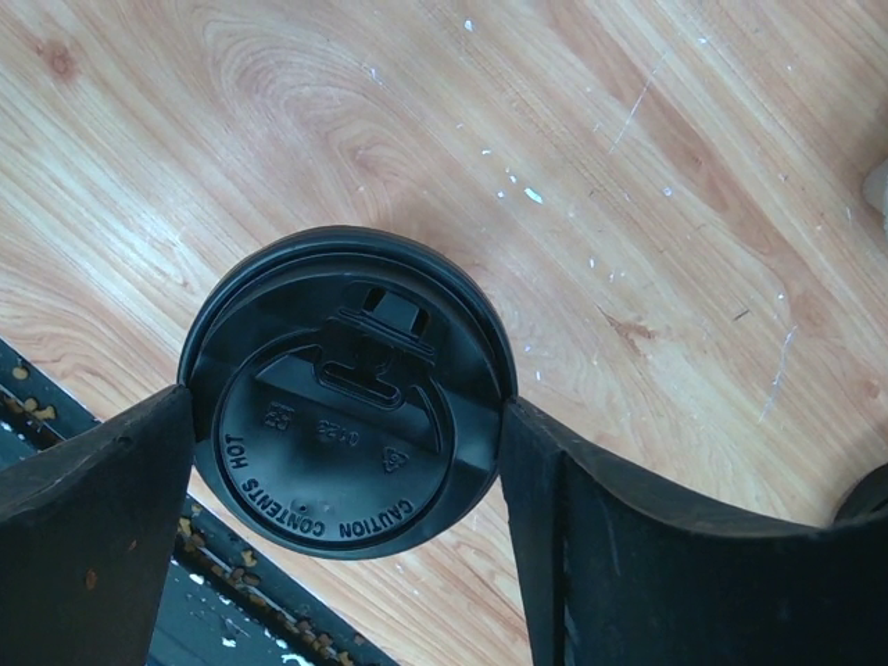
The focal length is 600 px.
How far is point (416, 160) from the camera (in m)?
0.241
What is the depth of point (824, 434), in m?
0.269
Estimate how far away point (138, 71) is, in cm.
23.5
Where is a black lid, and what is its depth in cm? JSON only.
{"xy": [347, 373], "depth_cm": 14.1}
